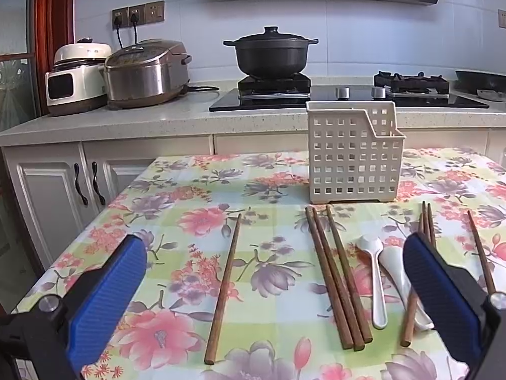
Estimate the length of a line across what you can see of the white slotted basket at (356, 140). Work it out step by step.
Actual span ≈ 14.3 cm
Edges: (308, 152), (402, 149)
Span in pixels = √((402 − 308)² + (152 − 149)²) = 94 px
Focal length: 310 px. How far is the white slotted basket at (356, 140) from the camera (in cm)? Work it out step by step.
Distance from the camera = focal length × actual span ÷ span in pixels = 310 × 14.3 ÷ 94 = 47.2 cm
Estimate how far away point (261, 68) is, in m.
0.903
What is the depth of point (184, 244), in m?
0.383
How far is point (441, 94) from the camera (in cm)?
89.5
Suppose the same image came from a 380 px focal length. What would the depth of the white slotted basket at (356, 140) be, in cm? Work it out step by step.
Distance from the camera = focal length × actual span ÷ span in pixels = 380 × 14.3 ÷ 94 = 57.8 cm
